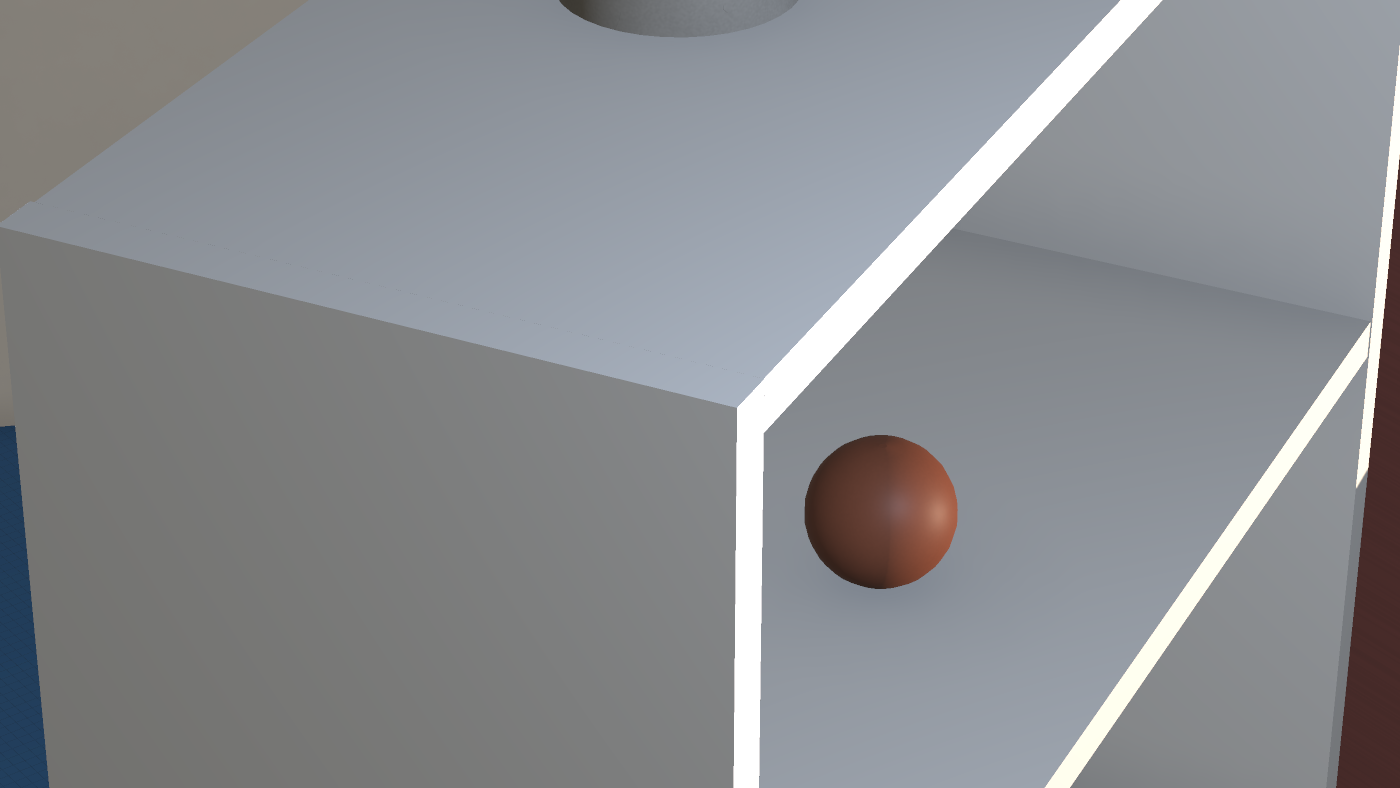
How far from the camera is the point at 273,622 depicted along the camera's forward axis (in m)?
0.879

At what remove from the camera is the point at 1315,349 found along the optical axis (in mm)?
1255

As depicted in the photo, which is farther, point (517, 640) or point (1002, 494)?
point (1002, 494)

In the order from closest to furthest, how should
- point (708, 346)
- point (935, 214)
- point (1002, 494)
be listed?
point (708, 346) → point (935, 214) → point (1002, 494)

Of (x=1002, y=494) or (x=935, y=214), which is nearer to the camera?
(x=935, y=214)

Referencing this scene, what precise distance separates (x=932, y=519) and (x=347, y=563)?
28.9 centimetres

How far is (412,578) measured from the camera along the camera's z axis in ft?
2.805

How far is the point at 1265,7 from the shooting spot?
48.68 inches

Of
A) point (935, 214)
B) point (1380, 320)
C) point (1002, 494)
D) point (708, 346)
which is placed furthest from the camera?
point (1380, 320)

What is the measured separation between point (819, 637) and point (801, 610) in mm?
14

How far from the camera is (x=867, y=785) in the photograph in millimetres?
1055

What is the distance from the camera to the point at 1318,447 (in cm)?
130.0

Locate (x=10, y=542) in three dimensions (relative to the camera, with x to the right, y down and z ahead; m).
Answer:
(-0.603, 0.130, 3.548)

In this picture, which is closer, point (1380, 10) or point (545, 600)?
point (545, 600)

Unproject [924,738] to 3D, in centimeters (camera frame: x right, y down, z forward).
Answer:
(5.9, 9.1, 107.3)

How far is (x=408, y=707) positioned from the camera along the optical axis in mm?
873

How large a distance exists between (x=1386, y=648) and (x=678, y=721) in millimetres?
854

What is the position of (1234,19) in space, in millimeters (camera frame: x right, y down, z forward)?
(164, -115, 1243)

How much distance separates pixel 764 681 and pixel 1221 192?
0.269 meters

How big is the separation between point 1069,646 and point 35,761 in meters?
2.255

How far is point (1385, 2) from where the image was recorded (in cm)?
121.8

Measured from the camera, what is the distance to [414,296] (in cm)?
83.5

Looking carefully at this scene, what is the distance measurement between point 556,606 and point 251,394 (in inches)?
3.10
